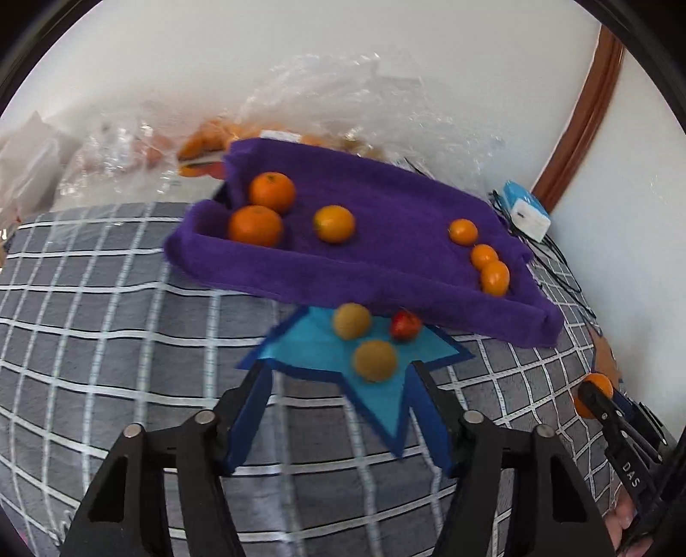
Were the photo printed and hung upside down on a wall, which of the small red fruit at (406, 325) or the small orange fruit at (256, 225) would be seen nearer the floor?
The small orange fruit
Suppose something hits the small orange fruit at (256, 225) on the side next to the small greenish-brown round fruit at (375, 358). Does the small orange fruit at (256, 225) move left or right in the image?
Left
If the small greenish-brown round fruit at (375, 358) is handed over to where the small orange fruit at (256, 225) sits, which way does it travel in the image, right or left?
Left
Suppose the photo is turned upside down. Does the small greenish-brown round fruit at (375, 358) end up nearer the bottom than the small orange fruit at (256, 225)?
No
